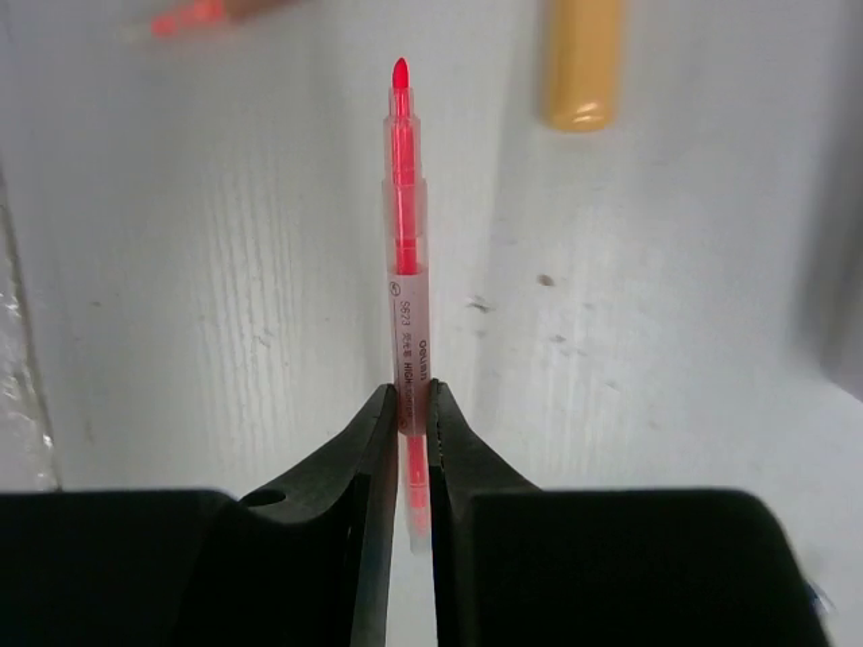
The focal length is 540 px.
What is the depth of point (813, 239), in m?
0.203
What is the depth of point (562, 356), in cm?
21.9
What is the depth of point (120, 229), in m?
0.207
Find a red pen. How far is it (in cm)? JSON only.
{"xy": [414, 326], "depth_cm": 13.4}
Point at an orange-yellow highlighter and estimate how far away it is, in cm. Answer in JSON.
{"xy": [585, 26], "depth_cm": 17.0}
